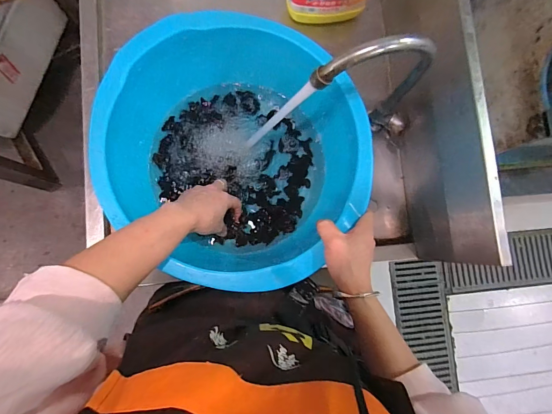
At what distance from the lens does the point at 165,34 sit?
476 mm

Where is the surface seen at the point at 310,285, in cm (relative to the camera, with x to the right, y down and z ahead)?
(5.4, 12.1, 52.7)

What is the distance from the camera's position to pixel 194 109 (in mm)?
599

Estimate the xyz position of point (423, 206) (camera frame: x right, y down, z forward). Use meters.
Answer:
(0.248, -0.001, 0.567)

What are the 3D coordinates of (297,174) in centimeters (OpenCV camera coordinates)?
(3.9, -5.8, 60.8)

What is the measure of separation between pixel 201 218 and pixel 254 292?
4.83 inches

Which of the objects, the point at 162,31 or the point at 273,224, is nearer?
the point at 162,31

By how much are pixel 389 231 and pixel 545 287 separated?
1.067 metres

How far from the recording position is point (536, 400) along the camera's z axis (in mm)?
1223

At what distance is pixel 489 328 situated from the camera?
4.036ft

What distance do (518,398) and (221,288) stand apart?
136.2cm

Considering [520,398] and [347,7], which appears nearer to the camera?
[347,7]

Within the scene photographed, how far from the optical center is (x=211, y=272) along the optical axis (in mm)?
450

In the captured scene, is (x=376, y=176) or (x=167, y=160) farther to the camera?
(x=376, y=176)

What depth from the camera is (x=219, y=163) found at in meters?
0.583

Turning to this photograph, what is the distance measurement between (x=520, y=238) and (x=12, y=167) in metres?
1.840

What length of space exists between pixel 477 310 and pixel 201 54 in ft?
4.143

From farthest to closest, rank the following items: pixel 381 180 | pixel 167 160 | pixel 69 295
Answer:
1. pixel 381 180
2. pixel 167 160
3. pixel 69 295

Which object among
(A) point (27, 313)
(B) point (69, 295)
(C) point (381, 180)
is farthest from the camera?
(C) point (381, 180)

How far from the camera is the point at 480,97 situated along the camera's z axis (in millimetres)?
426

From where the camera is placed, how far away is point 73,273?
1.112 feet

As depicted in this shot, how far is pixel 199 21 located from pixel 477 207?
462 mm

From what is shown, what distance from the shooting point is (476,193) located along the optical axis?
438mm
